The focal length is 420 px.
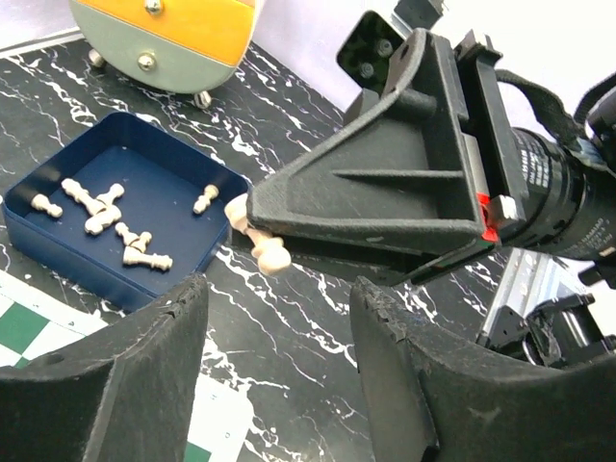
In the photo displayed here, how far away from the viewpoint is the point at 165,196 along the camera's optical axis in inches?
19.20

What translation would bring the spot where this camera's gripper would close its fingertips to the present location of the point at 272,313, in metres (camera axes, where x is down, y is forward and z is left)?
(0.072, 0.310, 0.028)

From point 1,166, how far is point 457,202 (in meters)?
0.476

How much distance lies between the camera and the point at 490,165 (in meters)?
0.170

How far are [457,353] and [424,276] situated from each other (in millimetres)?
110

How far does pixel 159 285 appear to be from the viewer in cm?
42.0

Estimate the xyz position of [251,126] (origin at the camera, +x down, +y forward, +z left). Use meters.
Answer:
(-0.159, 0.631, 0.086)

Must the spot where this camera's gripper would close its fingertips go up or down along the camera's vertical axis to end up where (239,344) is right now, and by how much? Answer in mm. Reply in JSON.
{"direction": "down", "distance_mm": 96}

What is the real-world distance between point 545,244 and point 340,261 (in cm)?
11.8

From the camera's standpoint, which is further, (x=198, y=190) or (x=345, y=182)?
(x=198, y=190)

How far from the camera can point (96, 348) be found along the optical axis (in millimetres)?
78

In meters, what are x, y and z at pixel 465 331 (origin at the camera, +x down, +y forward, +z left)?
(0.133, 0.560, -0.207)

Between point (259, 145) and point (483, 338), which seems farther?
point (259, 145)

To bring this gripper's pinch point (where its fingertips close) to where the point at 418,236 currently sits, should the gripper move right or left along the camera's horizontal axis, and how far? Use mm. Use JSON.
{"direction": "right", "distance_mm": 49}

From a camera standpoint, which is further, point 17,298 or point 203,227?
point 203,227

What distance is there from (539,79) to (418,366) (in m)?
0.656

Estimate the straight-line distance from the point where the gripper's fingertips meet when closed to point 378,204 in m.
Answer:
0.046

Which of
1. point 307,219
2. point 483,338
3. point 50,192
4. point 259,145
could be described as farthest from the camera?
point 259,145

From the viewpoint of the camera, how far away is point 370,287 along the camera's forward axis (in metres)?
0.129

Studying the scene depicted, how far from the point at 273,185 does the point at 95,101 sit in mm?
505

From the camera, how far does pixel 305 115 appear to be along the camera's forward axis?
2.305 ft

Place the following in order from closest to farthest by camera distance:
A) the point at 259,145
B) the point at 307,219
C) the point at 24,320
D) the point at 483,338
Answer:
the point at 307,219 < the point at 24,320 < the point at 483,338 < the point at 259,145

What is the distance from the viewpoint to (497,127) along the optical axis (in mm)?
170

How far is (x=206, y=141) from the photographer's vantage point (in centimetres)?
57.2

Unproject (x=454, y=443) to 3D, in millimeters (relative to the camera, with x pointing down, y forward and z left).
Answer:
(31, 62, -22)

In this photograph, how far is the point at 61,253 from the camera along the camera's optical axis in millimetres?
359

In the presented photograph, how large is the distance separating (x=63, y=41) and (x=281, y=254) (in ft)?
2.054
